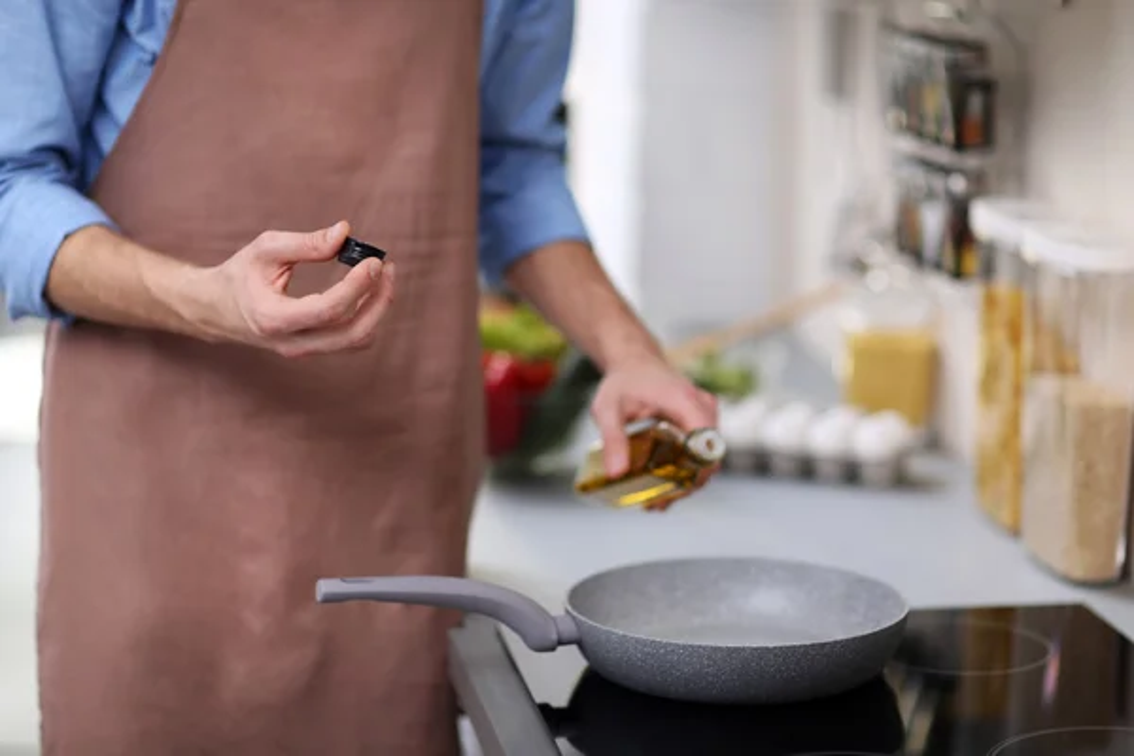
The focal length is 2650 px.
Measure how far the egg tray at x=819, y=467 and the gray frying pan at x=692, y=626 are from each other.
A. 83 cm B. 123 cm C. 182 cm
A.
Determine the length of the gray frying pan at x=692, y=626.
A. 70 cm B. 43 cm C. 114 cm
B.
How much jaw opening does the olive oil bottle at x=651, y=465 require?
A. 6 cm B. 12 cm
A.
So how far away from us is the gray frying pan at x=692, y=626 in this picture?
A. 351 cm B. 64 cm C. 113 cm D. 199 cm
D.
